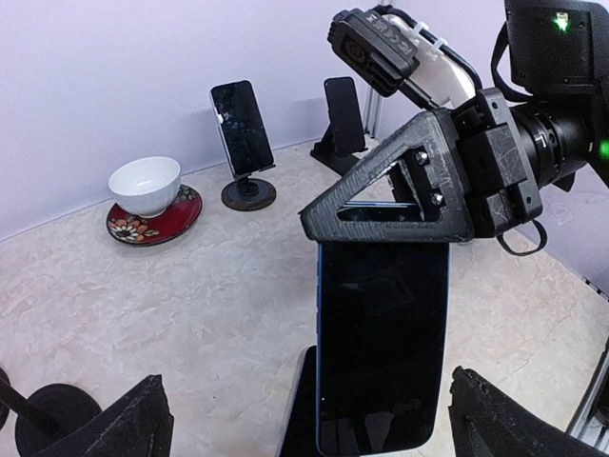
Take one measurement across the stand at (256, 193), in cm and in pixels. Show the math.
Real size ≈ 9.3 cm
Opposite edges: (222, 193), (276, 193)
Size in pixels = 276 − 222 = 54 px
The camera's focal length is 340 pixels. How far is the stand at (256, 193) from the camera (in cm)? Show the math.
Depth = focal length × real size / size in pixels = 340 × 9.3 / 54 = 58.6 cm
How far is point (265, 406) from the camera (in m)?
0.294
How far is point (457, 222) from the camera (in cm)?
14.8
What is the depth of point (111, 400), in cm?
27.5
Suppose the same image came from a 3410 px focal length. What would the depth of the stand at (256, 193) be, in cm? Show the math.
Depth = focal length × real size / size in pixels = 3410 × 9.3 / 54 = 587.3 cm
